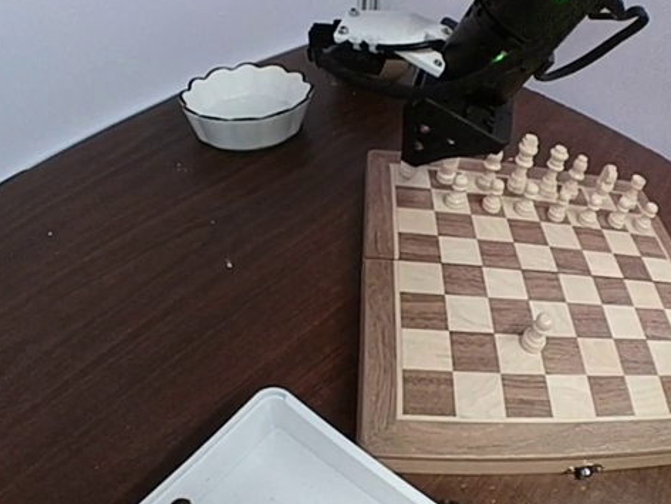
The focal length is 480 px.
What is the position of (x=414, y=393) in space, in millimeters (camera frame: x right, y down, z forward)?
(45, 80, 261)

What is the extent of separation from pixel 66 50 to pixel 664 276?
0.635m

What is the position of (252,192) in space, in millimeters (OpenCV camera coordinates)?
(-75, -53, 425)

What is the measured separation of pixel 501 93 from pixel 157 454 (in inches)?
11.92

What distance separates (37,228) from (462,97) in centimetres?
37.7

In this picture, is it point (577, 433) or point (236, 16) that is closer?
point (577, 433)

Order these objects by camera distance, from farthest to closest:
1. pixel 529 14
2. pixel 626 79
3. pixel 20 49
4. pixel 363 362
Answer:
pixel 626 79 → pixel 20 49 → pixel 363 362 → pixel 529 14

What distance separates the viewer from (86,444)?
24.8 cm

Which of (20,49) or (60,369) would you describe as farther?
(20,49)

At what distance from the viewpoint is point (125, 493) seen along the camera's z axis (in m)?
0.230

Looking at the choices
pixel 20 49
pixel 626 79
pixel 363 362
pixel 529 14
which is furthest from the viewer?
pixel 626 79

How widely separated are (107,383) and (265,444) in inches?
4.56

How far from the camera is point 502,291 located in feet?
1.043

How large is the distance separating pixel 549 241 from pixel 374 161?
0.167 m

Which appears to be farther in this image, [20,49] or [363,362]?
[20,49]

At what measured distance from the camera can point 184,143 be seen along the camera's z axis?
48.5cm

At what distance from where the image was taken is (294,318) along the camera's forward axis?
327 mm

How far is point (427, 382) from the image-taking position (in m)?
0.267

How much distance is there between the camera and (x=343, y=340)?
0.314 meters

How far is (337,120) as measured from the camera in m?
0.525

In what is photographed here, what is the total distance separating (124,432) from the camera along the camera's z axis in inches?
10.13

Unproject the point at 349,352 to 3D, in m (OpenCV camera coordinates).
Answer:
(0.009, 0.066, 0.309)

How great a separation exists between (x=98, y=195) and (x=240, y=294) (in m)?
0.196
